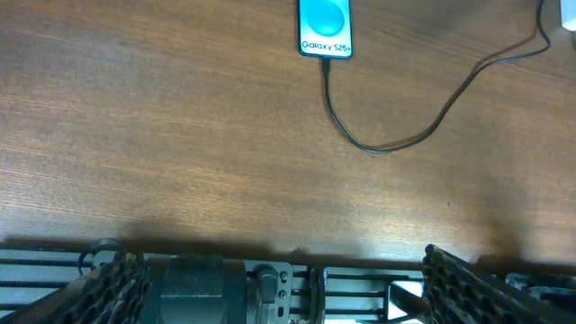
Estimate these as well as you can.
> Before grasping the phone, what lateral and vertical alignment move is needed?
5.0 centimeters to the right, then 7.6 centimeters up
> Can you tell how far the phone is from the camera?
39.7 centimeters
